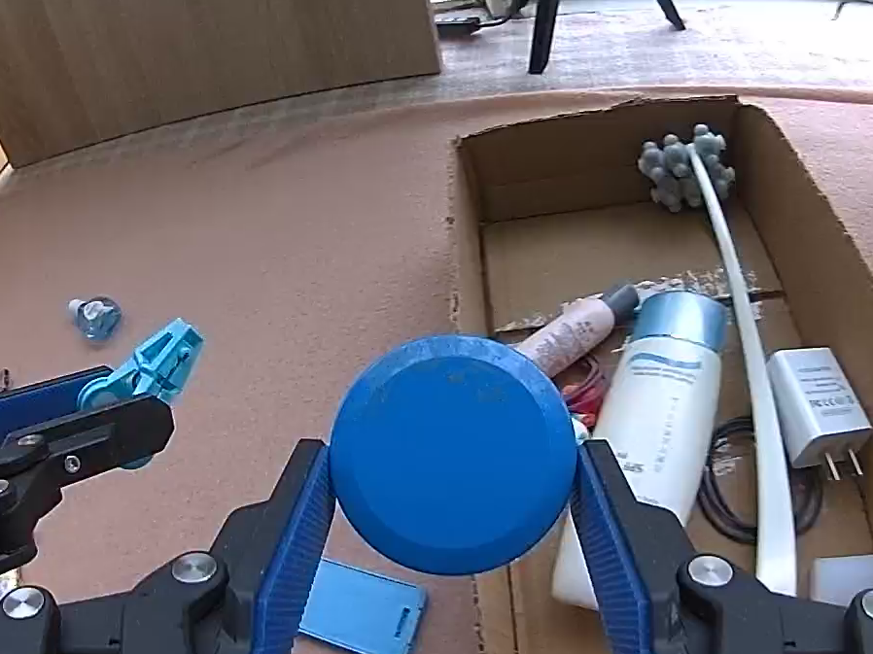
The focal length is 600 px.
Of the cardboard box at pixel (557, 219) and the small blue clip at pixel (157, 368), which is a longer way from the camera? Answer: The cardboard box
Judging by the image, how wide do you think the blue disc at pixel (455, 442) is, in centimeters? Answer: Approximately 4.5 centimeters
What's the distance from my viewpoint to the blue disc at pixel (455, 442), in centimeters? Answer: Approximately 10.4 centimeters
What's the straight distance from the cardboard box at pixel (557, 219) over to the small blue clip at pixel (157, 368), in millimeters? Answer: Approximately 233 millimeters
